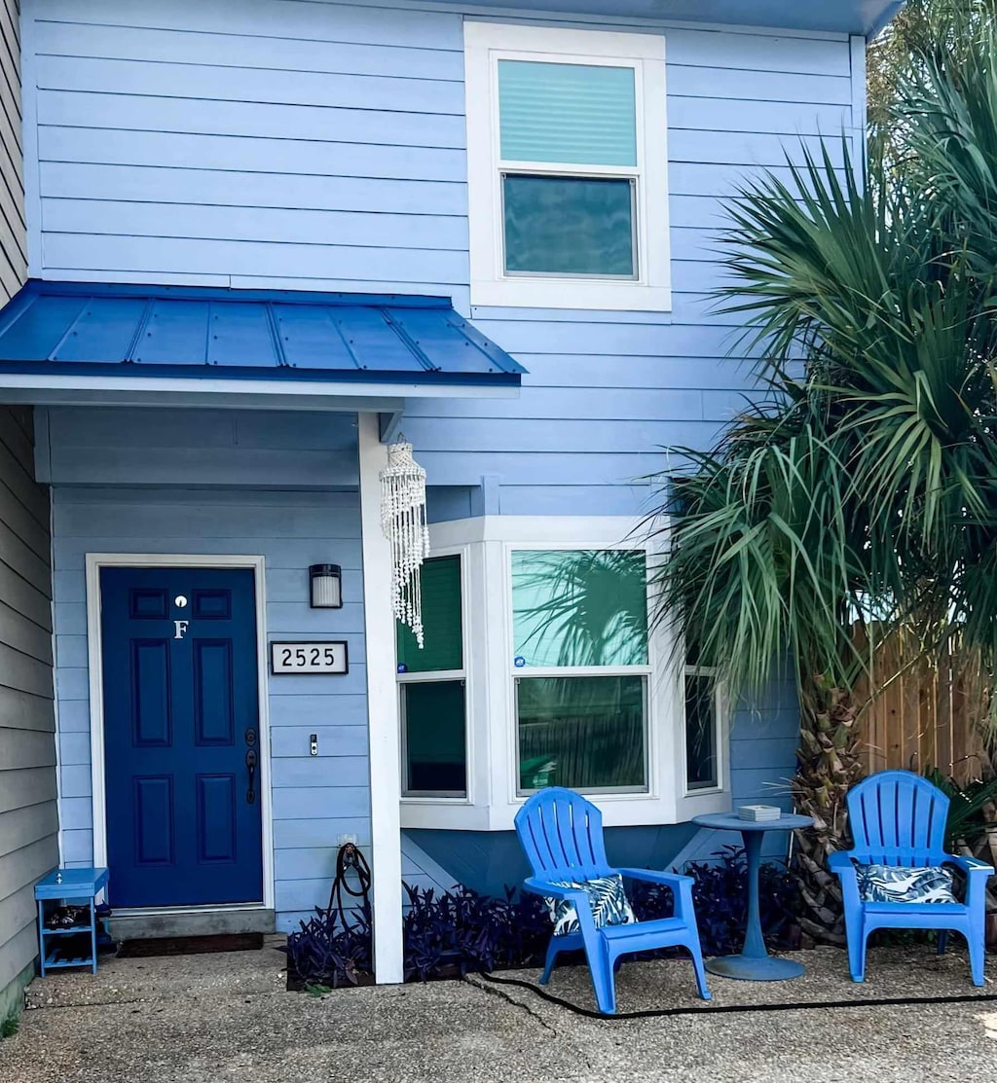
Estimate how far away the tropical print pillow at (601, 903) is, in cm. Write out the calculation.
Opposite edges: (548, 911), (627, 897)
True span ≈ 34.2 cm
Span in the image = sqrt((627 - 548)^2 + (911 - 897)^2) = 80 px
Focal length ≈ 1220 px
Depth = focal length * true span / span in the image = 1220 * 34.2 / 80 = 521.5 cm
